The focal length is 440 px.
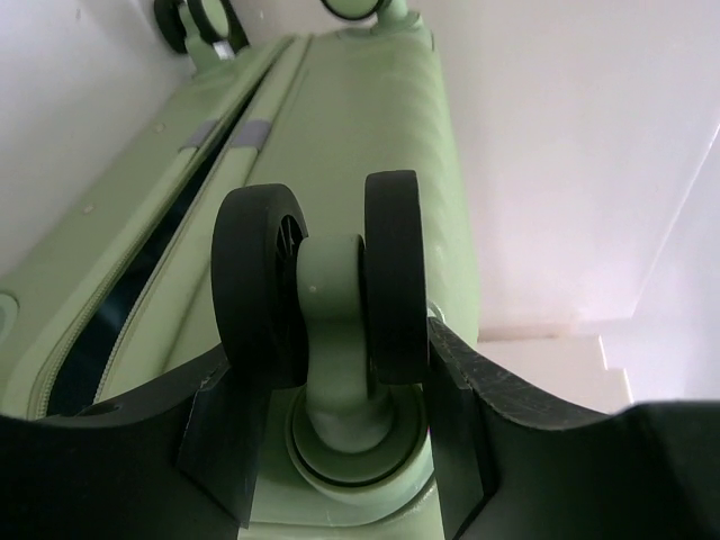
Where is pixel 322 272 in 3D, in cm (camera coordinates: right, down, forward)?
(-1.0, -0.1, 10.9)

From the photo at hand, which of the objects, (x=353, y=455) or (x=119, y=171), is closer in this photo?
(x=353, y=455)

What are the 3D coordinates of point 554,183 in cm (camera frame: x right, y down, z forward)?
(28.9, -14.0, 66.4)

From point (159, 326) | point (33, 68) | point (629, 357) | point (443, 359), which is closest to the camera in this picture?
point (443, 359)

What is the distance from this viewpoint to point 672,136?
1.896 ft

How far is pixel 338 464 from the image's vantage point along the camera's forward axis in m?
0.128

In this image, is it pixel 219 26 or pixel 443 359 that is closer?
pixel 443 359

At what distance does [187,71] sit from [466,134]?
1.178 ft

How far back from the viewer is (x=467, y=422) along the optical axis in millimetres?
81

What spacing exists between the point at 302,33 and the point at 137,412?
55.5cm

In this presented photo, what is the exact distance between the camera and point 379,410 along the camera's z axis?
12.4cm

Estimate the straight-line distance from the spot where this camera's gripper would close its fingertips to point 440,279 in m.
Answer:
0.049

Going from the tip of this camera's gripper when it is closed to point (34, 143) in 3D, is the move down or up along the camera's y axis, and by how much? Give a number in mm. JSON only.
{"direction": "up", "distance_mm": 106}

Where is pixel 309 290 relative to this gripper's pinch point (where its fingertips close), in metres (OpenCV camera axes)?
(-0.007, -0.013, -0.040)

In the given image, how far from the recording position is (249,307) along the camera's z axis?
99 millimetres

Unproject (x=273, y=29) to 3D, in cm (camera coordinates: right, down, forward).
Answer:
(-10.7, -29.6, 52.4)

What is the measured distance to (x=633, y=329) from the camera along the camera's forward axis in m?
1.004

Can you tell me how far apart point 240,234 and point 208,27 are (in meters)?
0.346

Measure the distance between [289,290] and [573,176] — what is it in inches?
25.41

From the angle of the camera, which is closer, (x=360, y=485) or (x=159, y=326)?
(x=360, y=485)

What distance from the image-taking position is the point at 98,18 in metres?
0.348

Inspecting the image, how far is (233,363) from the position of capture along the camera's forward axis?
0.101 metres

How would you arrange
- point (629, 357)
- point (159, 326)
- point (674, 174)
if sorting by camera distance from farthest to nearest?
point (629, 357), point (674, 174), point (159, 326)

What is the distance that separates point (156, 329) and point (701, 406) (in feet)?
0.590

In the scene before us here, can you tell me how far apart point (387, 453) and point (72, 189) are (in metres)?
0.313

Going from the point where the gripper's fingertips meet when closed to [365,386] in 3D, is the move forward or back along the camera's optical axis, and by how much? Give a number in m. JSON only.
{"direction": "back", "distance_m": 0.032}

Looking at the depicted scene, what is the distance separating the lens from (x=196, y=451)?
0.081m
